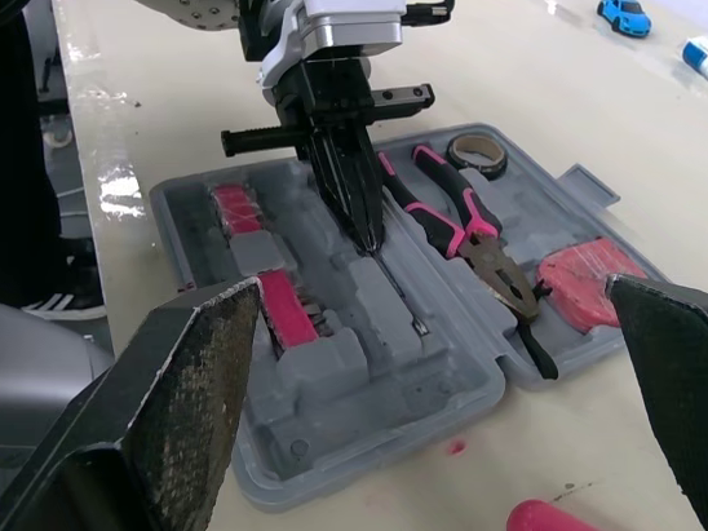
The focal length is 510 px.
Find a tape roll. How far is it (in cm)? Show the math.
Pixel: (482, 153)
Endpoints: (449, 144), (506, 164)
Apparent size = sqrt((506 - 449)^2 + (164 - 144)^2) = 60 px
Physical size: about 4.2 cm
Depth = focal length * physical size / apparent size = 510 * 4.2 / 60 = 35.7 cm
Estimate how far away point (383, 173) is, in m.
0.32
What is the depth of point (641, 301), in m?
0.09
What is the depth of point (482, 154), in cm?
36.5
